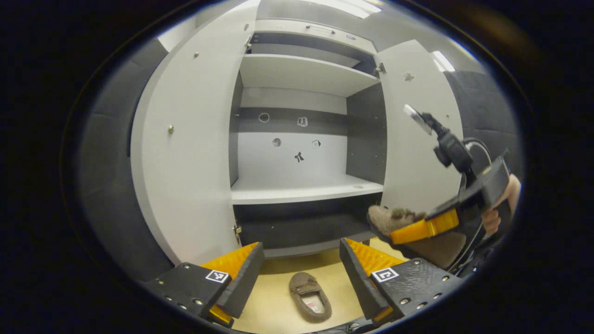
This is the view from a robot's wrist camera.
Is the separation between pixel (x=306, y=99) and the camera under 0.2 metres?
nope
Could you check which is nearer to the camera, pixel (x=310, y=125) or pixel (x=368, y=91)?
pixel (x=368, y=91)
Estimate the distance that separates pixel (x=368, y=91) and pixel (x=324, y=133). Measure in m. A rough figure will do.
0.26 metres
